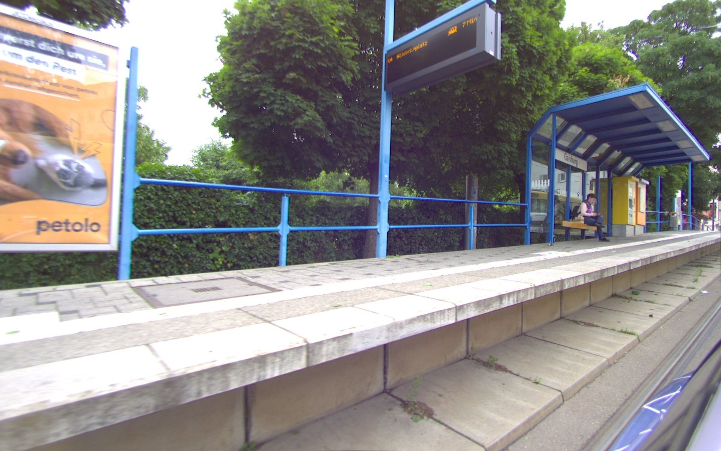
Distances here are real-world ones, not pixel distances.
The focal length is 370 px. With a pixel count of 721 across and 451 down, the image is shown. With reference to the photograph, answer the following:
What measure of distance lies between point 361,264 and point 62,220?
9.57 feet

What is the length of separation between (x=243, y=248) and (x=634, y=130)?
1062 centimetres

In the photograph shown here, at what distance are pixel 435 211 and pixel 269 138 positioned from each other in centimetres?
594

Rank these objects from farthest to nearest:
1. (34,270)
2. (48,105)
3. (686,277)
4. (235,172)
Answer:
(235,172) → (686,277) → (34,270) → (48,105)

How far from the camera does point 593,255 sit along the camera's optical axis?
552cm

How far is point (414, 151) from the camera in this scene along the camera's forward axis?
27.5 feet

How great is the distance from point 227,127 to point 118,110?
2.90m

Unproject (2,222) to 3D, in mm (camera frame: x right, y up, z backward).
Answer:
(-2746, -10, -2895)

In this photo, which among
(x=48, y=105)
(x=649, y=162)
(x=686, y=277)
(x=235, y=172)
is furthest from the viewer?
(x=649, y=162)

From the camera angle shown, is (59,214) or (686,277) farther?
(686,277)

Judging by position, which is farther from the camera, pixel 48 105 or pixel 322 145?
pixel 322 145

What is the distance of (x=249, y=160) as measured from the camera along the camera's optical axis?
658cm

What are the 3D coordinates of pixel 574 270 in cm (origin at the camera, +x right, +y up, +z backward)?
(238, -51, -404)

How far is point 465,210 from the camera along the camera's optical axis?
11999 mm

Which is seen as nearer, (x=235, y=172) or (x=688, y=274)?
(x=688, y=274)

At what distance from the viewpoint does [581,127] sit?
9.95 m

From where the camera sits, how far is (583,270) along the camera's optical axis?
4.08 metres

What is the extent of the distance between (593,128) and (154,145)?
1048 inches

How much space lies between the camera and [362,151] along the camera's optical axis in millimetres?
7512

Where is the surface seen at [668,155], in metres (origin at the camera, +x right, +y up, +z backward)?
(10.44, 2.11, -12.42)

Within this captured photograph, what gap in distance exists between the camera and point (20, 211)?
2.97m

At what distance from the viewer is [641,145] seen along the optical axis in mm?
11775

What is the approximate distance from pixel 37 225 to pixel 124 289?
3.47 metres
